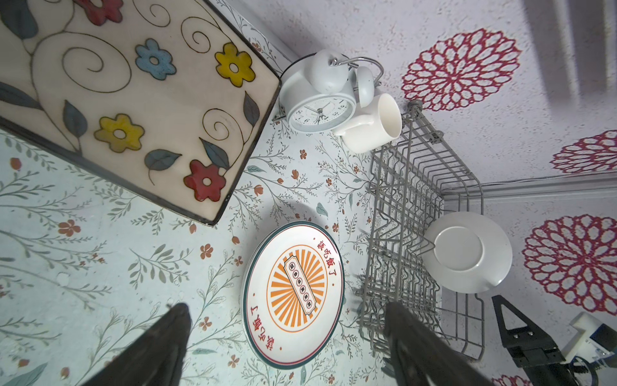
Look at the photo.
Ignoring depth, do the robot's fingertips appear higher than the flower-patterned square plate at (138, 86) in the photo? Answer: no
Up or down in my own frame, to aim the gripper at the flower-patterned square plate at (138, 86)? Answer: up
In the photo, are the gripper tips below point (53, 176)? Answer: yes
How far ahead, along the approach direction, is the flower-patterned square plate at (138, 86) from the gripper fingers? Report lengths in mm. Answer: 157
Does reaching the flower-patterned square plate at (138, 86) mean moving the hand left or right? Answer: left
